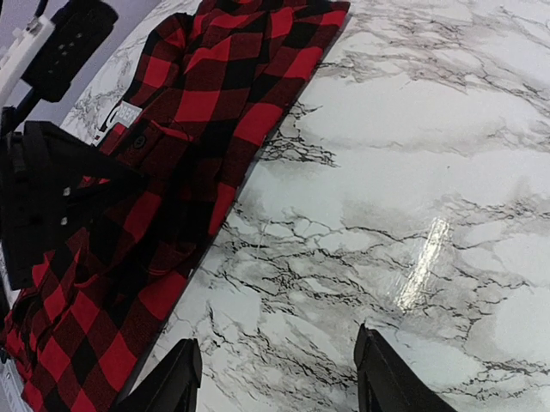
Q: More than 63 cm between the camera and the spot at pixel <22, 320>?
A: no
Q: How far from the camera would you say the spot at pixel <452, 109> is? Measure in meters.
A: 0.181 m
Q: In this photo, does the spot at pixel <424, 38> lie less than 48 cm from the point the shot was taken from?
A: yes
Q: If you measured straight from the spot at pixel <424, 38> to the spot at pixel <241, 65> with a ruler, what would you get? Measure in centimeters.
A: 17.7 cm
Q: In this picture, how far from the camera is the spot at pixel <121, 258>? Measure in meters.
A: 0.206 m
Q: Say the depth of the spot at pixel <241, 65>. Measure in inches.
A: 10.5 in
